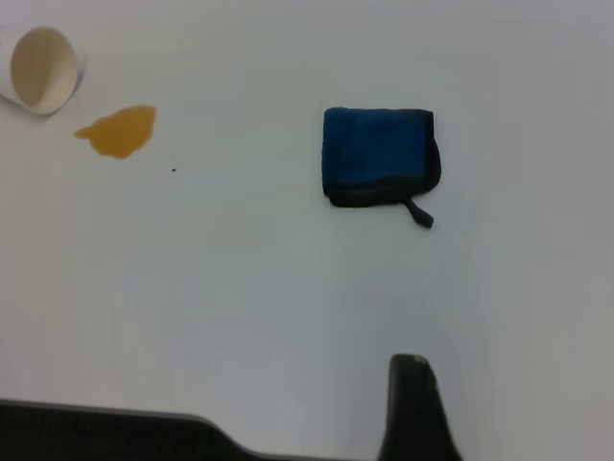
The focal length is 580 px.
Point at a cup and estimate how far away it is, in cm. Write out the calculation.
Pixel: (43, 69)
Opposite edges: (41, 27), (41, 114)
Size in the image = 114 - 27 = 87 px
True size ~ 8.9 cm
Distance = focal length * true size / size in the image = 580 * 8.9 / 87 = 59.3 cm
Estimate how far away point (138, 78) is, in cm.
66.1
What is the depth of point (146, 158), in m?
0.602
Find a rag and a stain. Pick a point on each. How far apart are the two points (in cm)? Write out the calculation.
Rag: pixel (379, 154), depth ~ 57.8 cm
Stain: pixel (118, 131), depth ~ 62.2 cm
Offset across the image ~ 27.3 cm
Depth offset = 62.2 - 57.8 = 4.4 cm
Straight-line distance = sqrt(offset across the image**2 + depth offset**2) = sqrt(27.3**2 + 4.4**2) = 27.7 cm
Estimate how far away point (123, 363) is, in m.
0.491
